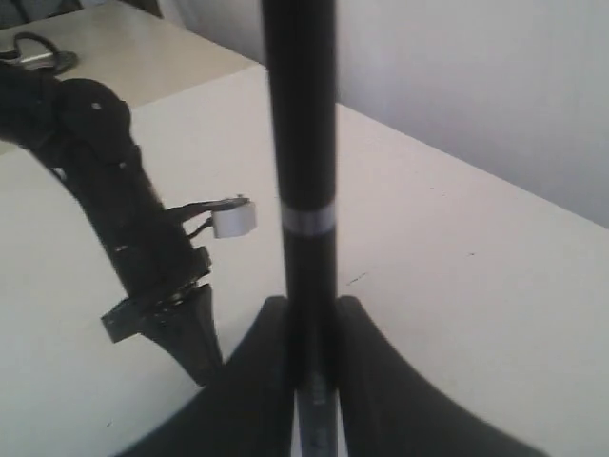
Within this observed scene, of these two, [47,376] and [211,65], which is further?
[211,65]

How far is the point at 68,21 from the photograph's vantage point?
187.0 centimetres

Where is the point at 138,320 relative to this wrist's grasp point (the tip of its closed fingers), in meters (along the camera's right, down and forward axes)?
(-0.131, 0.054, 0.248)

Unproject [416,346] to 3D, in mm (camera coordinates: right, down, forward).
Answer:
(104, 128, 436)

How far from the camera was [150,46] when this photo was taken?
4.661 feet

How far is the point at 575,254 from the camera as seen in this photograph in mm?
502

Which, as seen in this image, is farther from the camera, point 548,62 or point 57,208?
point 57,208

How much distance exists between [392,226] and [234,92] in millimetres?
581

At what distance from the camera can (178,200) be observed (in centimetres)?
69.9

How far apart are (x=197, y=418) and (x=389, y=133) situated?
0.738 meters

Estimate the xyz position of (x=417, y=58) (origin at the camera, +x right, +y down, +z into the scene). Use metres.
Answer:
(0.188, -0.247, 0.779)

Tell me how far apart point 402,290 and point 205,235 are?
27.2 centimetres

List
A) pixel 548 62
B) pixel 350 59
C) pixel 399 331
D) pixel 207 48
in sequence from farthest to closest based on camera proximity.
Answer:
pixel 207 48 > pixel 350 59 > pixel 548 62 > pixel 399 331

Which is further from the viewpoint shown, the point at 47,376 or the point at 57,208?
the point at 57,208

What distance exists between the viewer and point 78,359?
1.573ft

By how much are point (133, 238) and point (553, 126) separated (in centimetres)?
53.4

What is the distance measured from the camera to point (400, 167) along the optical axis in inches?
27.07

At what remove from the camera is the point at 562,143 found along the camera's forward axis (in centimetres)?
61.3

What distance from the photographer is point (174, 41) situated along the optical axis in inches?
56.40

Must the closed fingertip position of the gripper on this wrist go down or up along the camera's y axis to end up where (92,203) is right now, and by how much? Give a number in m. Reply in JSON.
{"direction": "up", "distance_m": 0.037}

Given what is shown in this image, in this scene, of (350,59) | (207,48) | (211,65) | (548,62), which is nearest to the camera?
(548,62)

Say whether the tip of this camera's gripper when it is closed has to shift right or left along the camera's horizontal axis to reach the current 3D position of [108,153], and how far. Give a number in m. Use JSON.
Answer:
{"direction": "left", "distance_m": 0.150}

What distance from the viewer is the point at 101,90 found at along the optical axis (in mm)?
362

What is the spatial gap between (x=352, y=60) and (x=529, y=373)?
2.289 feet

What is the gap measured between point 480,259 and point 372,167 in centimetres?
23.5

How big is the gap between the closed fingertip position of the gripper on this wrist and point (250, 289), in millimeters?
414

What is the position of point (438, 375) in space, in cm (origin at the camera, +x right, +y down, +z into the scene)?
(11.7, 14.5, 40.9)
